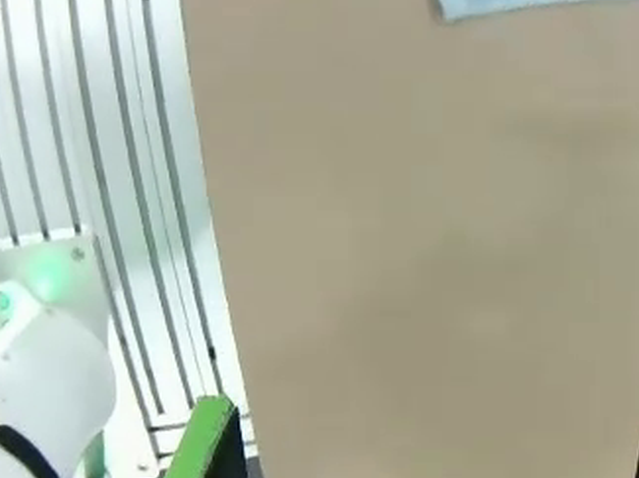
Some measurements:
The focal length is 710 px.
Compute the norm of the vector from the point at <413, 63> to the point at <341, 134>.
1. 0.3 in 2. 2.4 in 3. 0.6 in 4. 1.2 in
2
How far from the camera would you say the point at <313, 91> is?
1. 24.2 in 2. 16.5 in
2
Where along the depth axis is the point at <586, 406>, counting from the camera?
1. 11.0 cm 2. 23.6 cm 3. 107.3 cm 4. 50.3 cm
4
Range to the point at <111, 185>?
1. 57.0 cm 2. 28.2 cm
1
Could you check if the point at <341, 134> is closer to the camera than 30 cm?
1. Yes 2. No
2
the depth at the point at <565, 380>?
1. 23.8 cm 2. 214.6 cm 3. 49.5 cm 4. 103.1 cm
3
